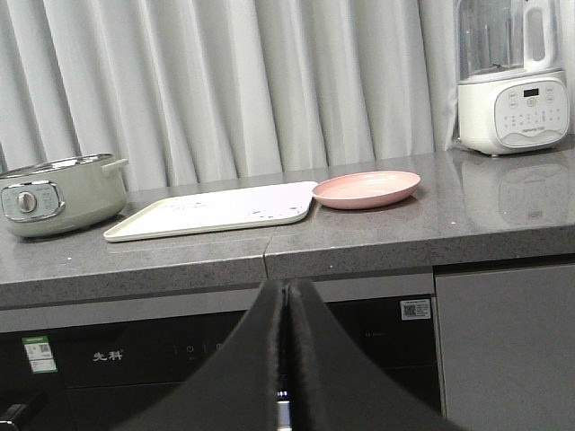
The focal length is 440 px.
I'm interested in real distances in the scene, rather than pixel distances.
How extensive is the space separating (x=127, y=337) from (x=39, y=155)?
0.886 meters

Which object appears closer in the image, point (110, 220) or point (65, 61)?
point (110, 220)

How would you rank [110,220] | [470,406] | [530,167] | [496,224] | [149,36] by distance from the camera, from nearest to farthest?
[496,224] < [470,406] < [530,167] < [110,220] < [149,36]

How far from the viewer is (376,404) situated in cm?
6.5

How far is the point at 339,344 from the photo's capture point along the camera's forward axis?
8.5 cm

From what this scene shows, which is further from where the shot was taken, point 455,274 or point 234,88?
point 234,88

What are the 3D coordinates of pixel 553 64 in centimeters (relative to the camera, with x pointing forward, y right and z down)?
(93.4, 55.6, -28.7)

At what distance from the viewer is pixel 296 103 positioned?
1196mm

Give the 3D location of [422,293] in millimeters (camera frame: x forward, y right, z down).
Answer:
(618, 188, 127)

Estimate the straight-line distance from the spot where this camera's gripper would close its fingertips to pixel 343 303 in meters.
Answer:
0.534

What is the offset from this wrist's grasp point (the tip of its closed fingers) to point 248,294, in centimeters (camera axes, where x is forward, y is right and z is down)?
(52.4, -5.6, 10.5)

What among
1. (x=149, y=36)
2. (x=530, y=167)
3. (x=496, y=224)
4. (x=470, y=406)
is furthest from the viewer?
(x=149, y=36)

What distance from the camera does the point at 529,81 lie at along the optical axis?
91.2 cm

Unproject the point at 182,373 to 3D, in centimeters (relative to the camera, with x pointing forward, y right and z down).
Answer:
(69.9, -16.2, 26.8)

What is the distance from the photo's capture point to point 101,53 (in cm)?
122.7

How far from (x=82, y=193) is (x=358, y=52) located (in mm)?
727

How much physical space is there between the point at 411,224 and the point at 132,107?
89.8cm

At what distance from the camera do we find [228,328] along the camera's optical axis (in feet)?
2.190

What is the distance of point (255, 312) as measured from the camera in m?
0.097

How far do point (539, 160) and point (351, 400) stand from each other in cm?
98.5

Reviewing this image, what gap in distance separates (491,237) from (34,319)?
26.78 inches

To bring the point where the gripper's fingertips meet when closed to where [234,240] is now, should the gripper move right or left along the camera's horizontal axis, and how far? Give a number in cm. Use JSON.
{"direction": "left", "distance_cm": 8.1}

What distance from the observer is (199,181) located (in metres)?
1.288

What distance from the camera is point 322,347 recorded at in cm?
8.3

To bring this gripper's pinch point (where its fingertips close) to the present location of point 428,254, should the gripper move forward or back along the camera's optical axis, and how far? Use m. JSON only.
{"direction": "forward", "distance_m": 0.468}

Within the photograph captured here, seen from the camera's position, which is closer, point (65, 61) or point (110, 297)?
point (110, 297)

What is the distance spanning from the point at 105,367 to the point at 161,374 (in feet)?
0.298
